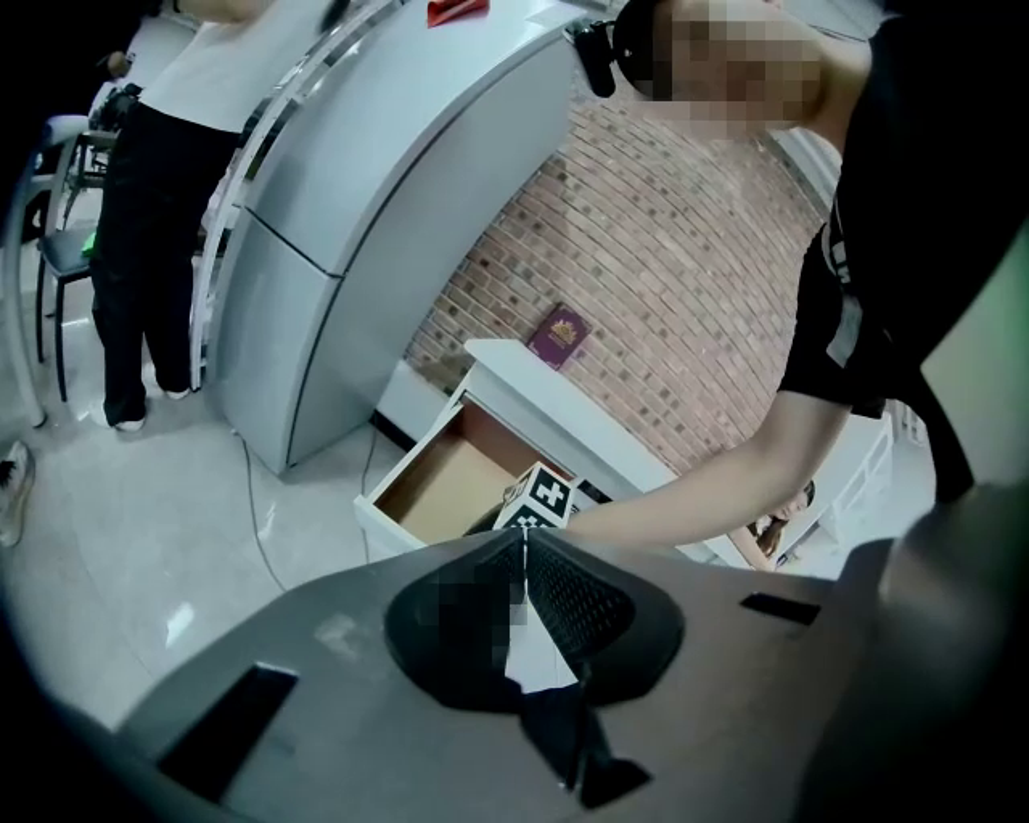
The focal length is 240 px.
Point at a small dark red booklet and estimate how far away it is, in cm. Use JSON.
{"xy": [563, 333], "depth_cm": 89.0}
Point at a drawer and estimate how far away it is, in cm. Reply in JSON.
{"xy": [455, 476], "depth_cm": 51.2}
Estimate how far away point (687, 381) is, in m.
0.94
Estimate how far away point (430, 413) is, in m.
1.08
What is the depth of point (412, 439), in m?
1.09
